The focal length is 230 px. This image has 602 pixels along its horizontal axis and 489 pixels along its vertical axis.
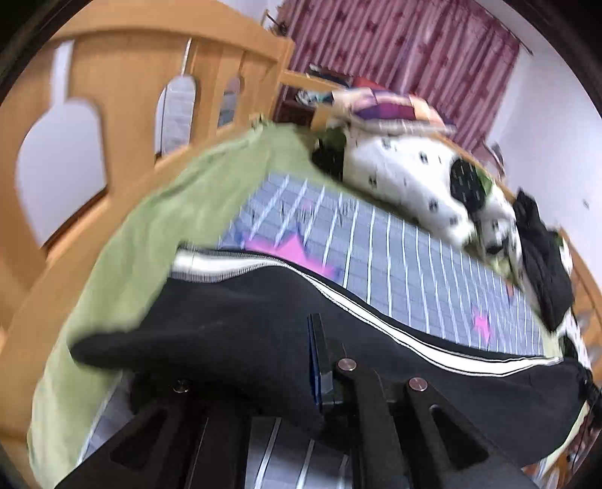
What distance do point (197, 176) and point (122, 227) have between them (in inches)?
8.08

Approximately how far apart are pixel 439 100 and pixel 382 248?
2.20 meters

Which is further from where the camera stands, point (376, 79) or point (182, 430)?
point (376, 79)

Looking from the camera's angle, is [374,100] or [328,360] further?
[374,100]

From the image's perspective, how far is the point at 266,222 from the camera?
1.299 ft

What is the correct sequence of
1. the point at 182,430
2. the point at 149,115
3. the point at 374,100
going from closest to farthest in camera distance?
the point at 182,430
the point at 149,115
the point at 374,100

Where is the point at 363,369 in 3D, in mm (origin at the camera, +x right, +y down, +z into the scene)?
(24, 40, 76)

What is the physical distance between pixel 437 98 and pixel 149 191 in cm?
244.0

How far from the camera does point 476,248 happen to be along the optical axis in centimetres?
61.6

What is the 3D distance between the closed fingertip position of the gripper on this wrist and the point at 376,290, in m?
0.27

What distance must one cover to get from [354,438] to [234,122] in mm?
743

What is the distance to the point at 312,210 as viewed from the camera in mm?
460

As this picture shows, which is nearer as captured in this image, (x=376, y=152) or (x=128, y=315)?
(x=128, y=315)

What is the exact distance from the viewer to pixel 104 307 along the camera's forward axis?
19.3cm

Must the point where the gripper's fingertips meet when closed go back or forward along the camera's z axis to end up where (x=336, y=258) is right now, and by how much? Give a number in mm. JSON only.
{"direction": "forward", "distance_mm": 258}

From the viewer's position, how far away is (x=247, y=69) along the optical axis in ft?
1.57

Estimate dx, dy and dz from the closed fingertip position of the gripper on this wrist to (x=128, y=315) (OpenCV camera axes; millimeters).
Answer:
(-191, 26, 76)

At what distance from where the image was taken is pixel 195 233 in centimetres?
32.6

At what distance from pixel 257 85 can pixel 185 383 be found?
84.8 centimetres

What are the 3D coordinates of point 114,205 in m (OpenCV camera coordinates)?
(-0.264, -0.080, 0.251)

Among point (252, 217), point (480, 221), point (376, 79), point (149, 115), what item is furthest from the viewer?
point (376, 79)

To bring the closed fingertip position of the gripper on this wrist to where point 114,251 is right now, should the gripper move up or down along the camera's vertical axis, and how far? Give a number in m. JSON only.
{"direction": "up", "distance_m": 0.047}

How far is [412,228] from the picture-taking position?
1.737 feet

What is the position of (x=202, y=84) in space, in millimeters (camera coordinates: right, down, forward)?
(-192, -359, 340)

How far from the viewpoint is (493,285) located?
1.682ft

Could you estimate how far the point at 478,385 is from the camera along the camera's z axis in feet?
0.45

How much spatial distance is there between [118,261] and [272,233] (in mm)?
246
